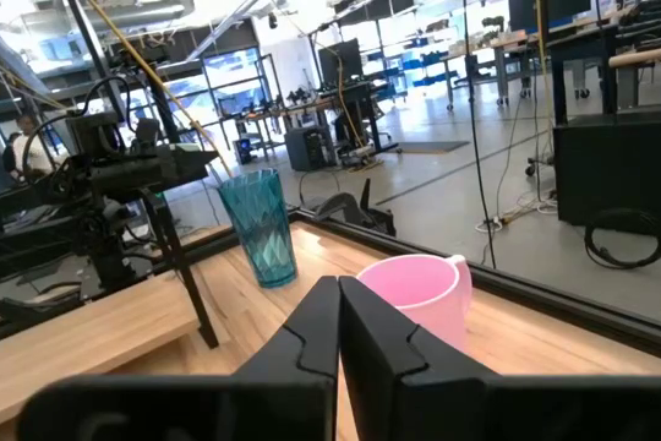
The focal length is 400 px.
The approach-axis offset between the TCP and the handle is 0.222m.
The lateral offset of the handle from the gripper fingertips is 0.127m right.
